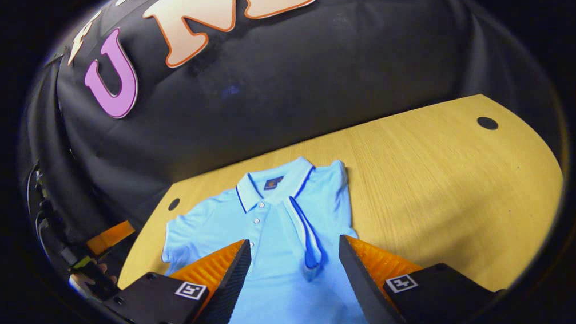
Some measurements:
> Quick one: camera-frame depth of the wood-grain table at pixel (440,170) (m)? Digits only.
0.207
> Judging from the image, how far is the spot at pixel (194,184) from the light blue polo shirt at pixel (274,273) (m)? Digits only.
0.431
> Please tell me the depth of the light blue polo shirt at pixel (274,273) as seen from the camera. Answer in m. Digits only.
0.198
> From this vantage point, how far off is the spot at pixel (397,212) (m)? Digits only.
0.198
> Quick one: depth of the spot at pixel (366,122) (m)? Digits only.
0.401
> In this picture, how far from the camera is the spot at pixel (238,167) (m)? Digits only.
0.483
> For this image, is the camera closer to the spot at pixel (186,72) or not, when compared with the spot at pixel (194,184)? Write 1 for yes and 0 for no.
1
